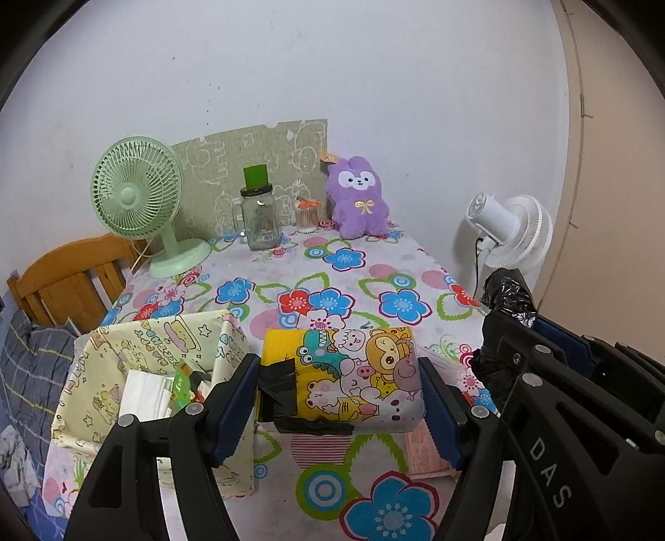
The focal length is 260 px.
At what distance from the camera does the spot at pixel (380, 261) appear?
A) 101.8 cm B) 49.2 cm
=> B)
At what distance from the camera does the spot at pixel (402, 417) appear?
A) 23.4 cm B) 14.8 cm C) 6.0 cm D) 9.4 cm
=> D)
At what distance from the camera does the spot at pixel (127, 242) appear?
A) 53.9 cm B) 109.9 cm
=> A)
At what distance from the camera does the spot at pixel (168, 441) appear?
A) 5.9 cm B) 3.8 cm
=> A)
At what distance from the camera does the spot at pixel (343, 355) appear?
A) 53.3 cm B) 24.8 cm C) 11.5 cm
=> C)
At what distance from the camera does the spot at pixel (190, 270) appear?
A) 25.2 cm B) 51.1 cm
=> B)
